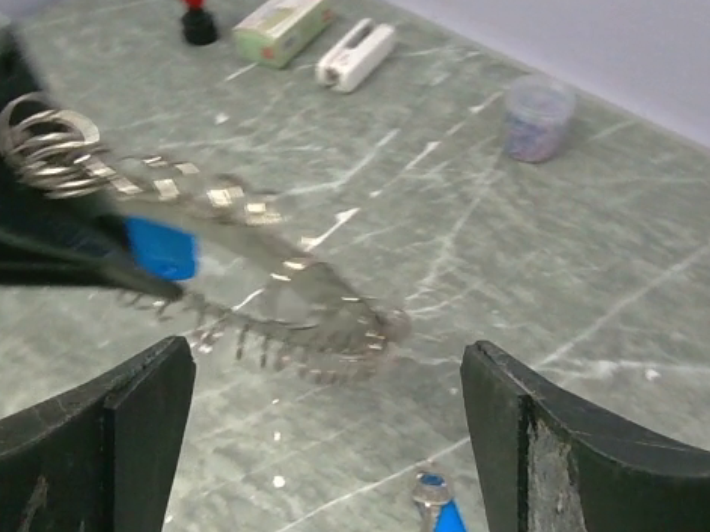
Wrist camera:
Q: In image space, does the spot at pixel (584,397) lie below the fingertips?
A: Yes.
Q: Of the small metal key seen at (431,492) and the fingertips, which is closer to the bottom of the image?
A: The small metal key seen at (431,492).
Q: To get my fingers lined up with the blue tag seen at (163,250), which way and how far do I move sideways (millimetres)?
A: Left: 68 millimetres.
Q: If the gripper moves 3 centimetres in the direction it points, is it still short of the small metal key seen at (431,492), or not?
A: Yes.
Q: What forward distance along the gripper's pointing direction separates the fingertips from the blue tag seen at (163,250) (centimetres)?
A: 6.8 centimetres.
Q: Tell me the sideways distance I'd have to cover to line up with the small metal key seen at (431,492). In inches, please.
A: Right: 2.1 inches.
